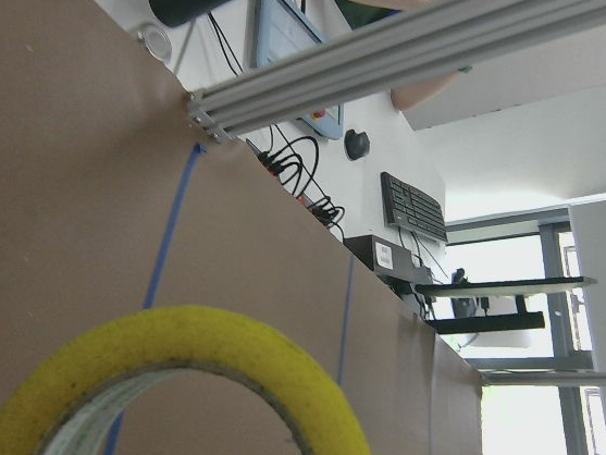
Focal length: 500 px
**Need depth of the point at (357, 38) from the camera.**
The depth is 0.485 m.

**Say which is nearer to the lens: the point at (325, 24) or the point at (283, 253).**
The point at (283, 253) is the nearer one.

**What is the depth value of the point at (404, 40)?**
The depth is 0.460 m.

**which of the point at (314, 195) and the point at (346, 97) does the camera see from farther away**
That would be the point at (314, 195).

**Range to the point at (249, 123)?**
The point at (249, 123) sits about 0.596 m away.

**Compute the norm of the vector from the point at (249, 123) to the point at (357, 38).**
I'd say 0.171 m.

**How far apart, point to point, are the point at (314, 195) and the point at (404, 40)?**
That's roughly 0.567 m.

